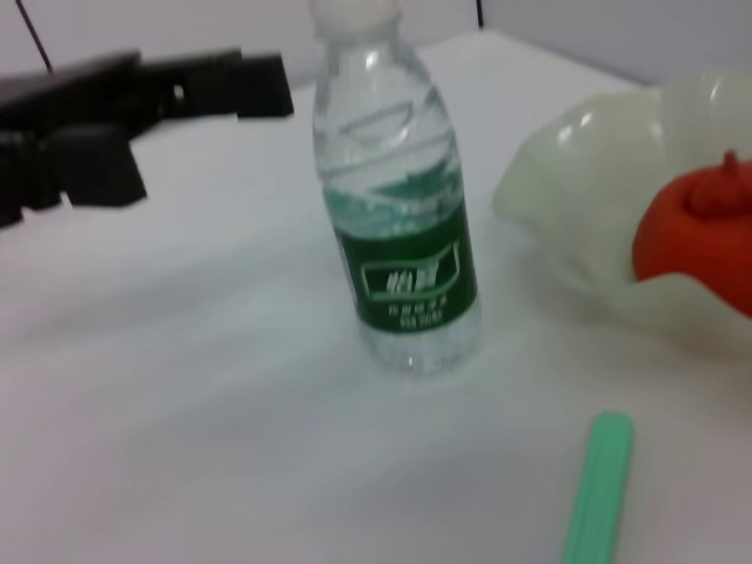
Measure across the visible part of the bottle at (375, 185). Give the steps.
True size ≈ 5.8 cm
Edge pixels: (322, 193), (460, 174)
Size in pixels = √((460 − 322)² + (193 − 174)²) = 139 px
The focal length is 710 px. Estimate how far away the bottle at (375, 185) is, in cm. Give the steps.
Depth = focal length × true size / size in pixels = 710 × 5.8 / 139 = 29.6 cm
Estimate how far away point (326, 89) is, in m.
0.275
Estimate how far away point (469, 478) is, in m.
0.284
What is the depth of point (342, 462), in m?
0.302
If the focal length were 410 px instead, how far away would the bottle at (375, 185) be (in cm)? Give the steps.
Depth = focal length × true size / size in pixels = 410 × 5.8 / 139 = 17.1 cm
